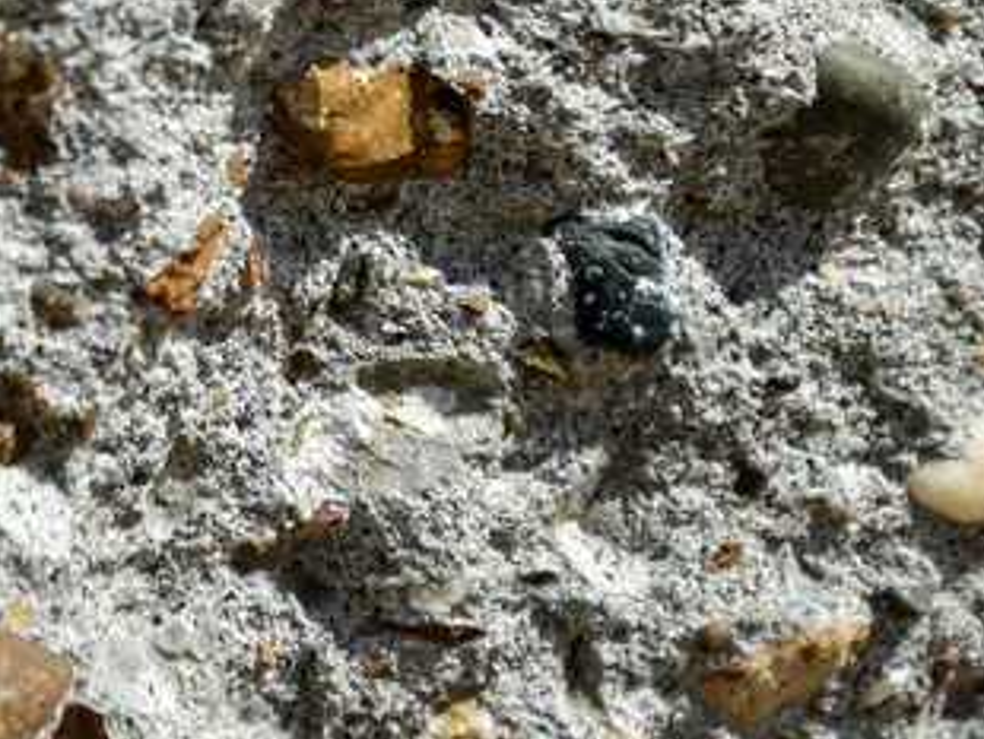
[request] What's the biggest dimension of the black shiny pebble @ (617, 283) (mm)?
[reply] It's about 12 mm long.
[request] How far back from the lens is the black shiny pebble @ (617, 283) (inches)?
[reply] Approximately 11 in.
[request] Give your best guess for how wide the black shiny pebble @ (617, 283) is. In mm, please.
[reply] About 8 mm across.
